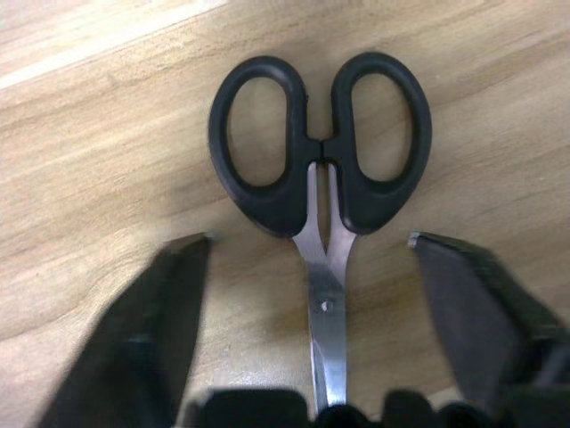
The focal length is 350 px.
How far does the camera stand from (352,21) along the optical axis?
4.41 inches

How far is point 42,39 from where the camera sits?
0.115 m

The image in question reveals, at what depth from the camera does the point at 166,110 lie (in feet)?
0.373

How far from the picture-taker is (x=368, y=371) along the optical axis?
110 mm

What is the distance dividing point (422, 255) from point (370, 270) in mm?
16

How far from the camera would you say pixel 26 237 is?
0.378ft

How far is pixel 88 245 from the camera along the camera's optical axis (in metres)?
0.114

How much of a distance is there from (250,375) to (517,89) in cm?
12.6

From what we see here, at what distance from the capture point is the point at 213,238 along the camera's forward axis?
0.366ft

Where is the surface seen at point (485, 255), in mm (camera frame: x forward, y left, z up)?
(81, -47, -9)

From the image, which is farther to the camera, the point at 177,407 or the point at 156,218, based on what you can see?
the point at 156,218

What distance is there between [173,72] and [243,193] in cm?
4.7

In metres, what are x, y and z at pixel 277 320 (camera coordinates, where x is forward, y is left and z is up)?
(0.111, 0.002, -0.033)

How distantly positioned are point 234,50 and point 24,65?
0.070 metres

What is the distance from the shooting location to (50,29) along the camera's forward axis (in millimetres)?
115

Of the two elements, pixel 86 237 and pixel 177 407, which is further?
pixel 86 237

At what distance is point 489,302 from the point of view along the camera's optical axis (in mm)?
71

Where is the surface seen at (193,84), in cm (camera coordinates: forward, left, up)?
(11.3, 2.9, 4.3)

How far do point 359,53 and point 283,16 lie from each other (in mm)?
27

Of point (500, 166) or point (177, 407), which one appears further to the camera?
point (500, 166)
